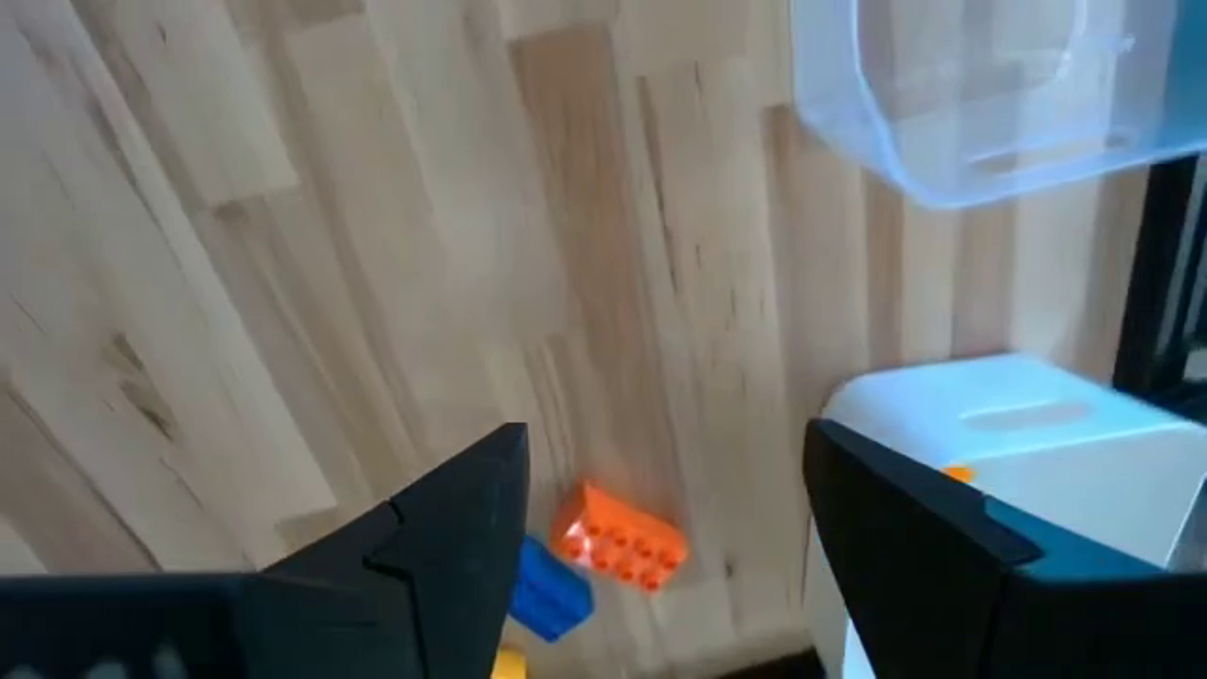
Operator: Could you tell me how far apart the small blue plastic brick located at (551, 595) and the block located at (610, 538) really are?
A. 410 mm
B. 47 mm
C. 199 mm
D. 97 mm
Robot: B
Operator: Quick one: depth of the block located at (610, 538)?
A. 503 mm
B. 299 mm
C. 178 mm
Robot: B
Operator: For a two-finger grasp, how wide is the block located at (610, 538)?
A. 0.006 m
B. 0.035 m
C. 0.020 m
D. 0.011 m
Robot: B
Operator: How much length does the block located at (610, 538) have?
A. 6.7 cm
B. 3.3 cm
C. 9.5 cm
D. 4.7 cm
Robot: A
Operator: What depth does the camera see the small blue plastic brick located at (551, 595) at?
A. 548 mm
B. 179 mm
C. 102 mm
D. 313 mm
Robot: D
